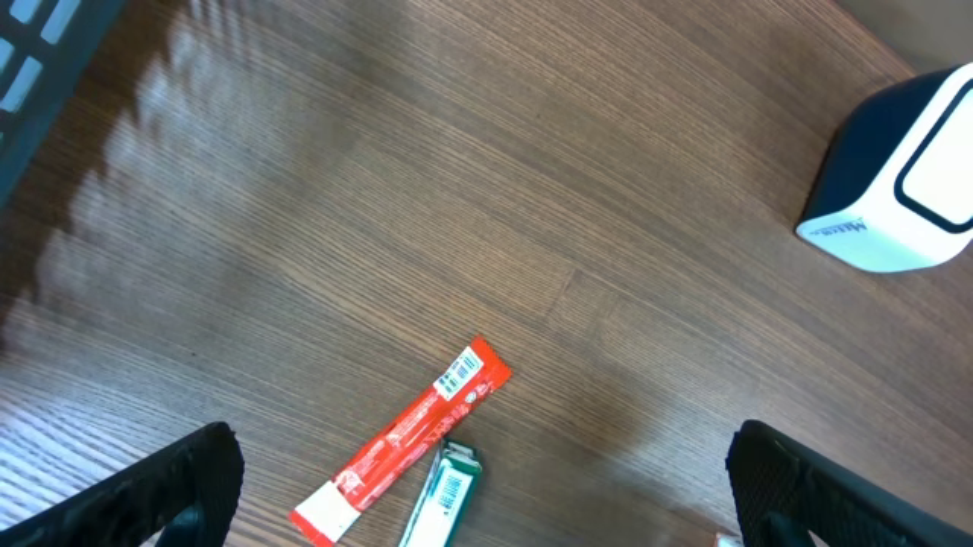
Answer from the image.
What's the distance from the claw tips to the barcode at pixel (467, 363), in millimetres?

218 millimeters

How much more forward travel do the fingers need to be level with the red stick pack at pixel (326, 514), in millimetres?

128 millimeters

how far sideways is the red stick pack at pixel (326, 514) from the tool tip
(Unit: millimetres)

left 95 millimeters

